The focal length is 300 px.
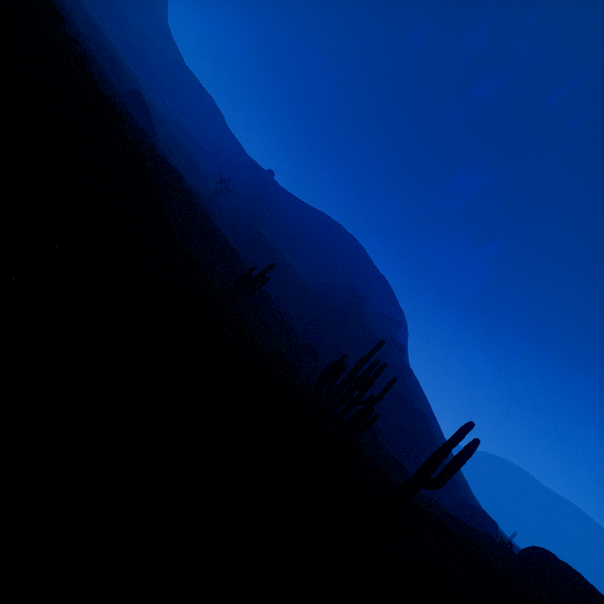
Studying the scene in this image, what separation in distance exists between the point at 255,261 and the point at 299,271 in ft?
53.9

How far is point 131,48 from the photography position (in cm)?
7631

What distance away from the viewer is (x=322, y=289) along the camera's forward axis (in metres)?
64.9

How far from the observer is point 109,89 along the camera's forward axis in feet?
93.9

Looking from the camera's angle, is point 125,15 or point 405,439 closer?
point 405,439

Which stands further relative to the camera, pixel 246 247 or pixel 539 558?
pixel 246 247

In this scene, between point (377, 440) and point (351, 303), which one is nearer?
point (377, 440)

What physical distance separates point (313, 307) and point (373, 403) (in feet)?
137

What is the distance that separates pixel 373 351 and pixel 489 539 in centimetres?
1424

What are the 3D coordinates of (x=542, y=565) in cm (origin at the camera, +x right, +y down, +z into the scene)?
(1193, 1310, 1500)

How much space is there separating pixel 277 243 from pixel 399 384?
39026mm

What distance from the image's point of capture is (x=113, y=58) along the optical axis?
1847 inches

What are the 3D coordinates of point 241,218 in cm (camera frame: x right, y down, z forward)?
(-1248, -1713, 6194)

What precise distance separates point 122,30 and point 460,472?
5042 inches

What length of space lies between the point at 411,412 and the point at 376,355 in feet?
37.5

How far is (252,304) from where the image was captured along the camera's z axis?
28375 millimetres

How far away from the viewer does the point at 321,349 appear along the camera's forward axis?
47.2m

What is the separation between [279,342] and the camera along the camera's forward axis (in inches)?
1142

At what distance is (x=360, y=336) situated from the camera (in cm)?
5594

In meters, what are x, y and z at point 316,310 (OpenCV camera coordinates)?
(2.70, 1.66, 55.75)

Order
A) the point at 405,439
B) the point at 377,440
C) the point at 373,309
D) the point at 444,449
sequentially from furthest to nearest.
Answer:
the point at 373,309 > the point at 405,439 > the point at 377,440 > the point at 444,449

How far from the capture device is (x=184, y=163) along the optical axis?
61.5 meters

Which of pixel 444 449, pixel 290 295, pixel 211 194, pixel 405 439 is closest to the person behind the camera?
pixel 444 449
